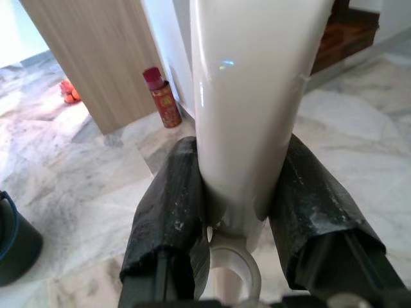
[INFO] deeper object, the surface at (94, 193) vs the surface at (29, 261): the surface at (94, 193)
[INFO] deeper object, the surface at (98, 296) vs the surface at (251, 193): the surface at (98, 296)
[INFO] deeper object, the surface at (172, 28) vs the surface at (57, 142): the surface at (57, 142)
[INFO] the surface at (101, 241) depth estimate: 0.936 m
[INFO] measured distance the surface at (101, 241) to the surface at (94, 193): 0.252 m
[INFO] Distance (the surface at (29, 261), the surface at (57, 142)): 0.752 m
